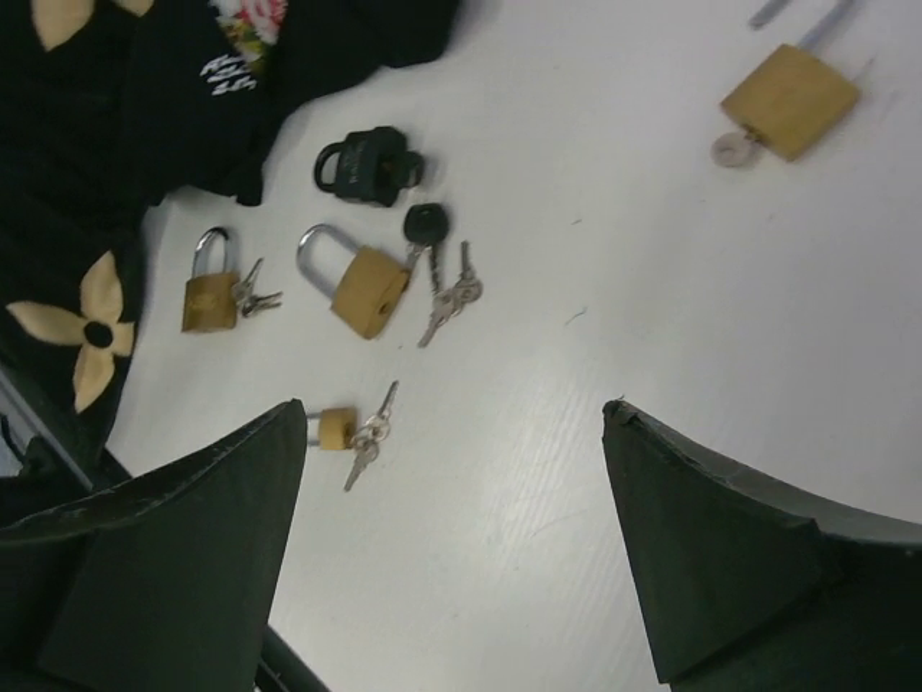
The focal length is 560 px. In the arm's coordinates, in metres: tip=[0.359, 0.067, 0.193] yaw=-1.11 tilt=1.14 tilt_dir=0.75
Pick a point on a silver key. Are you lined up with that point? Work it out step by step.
Silver key: pixel (447, 309)
Where the gripper would land, going straight down: (633, 428)
Gap right in the picture: about -0.120 m
Gap up in the picture: about 0.081 m
Picture right, in the arm's axes = (cos(yaw), sin(yaw)) = (cos(-1.11), sin(-1.11)) = (0.445, -0.896)
Picture up, in the arm's axes = (-sin(yaw), cos(yaw)) = (0.896, 0.445)
Move = gap right * picture right + gap up * picture up = -0.120 * (0.445, -0.896) + 0.081 * (0.896, 0.445) = (0.019, 0.144) m
Goal = tip + move = (0.359, 0.067) + (0.019, 0.144) = (0.378, 0.211) m
Distance to move = sqrt(0.019^2 + 0.144^2) = 0.145 m
Lined up (within 0.02 m)? 0.145 >= 0.02, so no
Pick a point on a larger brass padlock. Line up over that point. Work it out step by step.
Larger brass padlock: pixel (785, 107)
Where the gripper would land, going straight down: (633, 428)
Gap right in the picture: about 0.088 m
Gap up in the picture: about 0.154 m
Picture right, in the arm's axes = (cos(yaw), sin(yaw)) = (cos(-1.11), sin(-1.11)) = (0.445, -0.896)
Picture up, in the arm's axes = (-sin(yaw), cos(yaw)) = (0.896, 0.445)
Move = gap right * picture right + gap up * picture up = 0.088 * (0.445, -0.896) + 0.154 * (0.896, 0.445) = (0.177, -0.010) m
Goal = tip + move = (0.359, 0.067) + (0.177, -0.010) = (0.536, 0.057) m
Distance to move = sqrt(0.177^2 + (-0.010)^2) = 0.177 m
Lined up to begin with (within 0.02 m)? 0.177 >= 0.02, so no
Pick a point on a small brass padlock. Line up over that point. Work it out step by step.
Small brass padlock: pixel (209, 310)
Where the gripper would land, going straight down: (633, 428)
Gap right in the picture: about -0.367 m
Gap up in the picture: about 0.109 m
Picture right, in the arm's axes = (cos(yaw), sin(yaw)) = (cos(-1.11), sin(-1.11)) = (0.445, -0.896)
Picture up, in the arm's axes = (-sin(yaw), cos(yaw)) = (0.896, 0.445)
Move = gap right * picture right + gap up * picture up = -0.367 * (0.445, -0.896) + 0.109 * (0.896, 0.445) = (-0.066, 0.377) m
Goal = tip + move = (0.359, 0.067) + (-0.066, 0.377) = (0.293, 0.444) m
Distance to move = sqrt((-0.066)^2 + 0.377^2) = 0.383 m
Lined up to begin with (within 0.02 m)? 0.383 >= 0.02, so no
